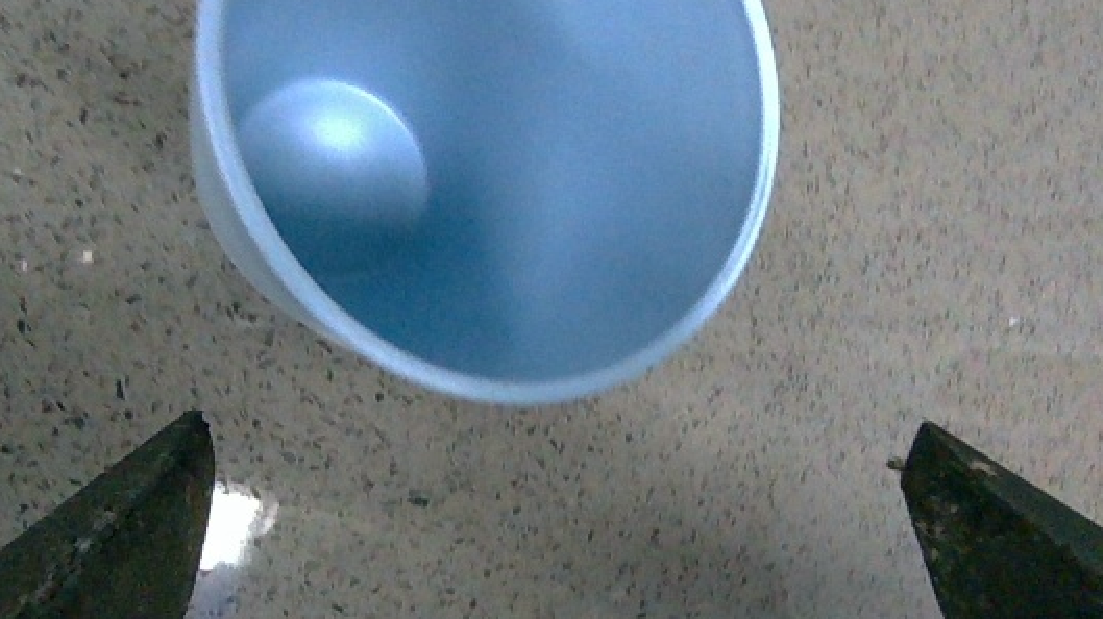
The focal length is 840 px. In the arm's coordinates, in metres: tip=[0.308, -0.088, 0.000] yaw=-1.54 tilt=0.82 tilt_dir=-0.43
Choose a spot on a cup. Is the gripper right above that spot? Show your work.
Cup: pixel (503, 98)
Going straight down, the gripper lands at: (328, 448)
Gap right in the image ~ 0.017 m
Gap up in the image ~ 0.069 m
Image right, in the arm's axes = (cos(yaw), sin(yaw)) = (cos(-1.54), sin(-1.54)) = (0.031, -1.000)
Image up, in the arm's axes = (-sin(yaw), cos(yaw)) = (1.000, 0.031)
Move = gap right * image right + gap up * image up = 0.017 * (0.031, -1.000) + 0.069 * (1.000, 0.031) = (0.070, -0.015) m
Goal = tip + move = (0.308, -0.088) + (0.070, -0.015) = (0.378, -0.103) m
Distance to move = sqrt(0.070**2 + (-0.015)**2) = 0.072 m
Lined up (within 0.02 m)? 0.072 >= 0.02, so no
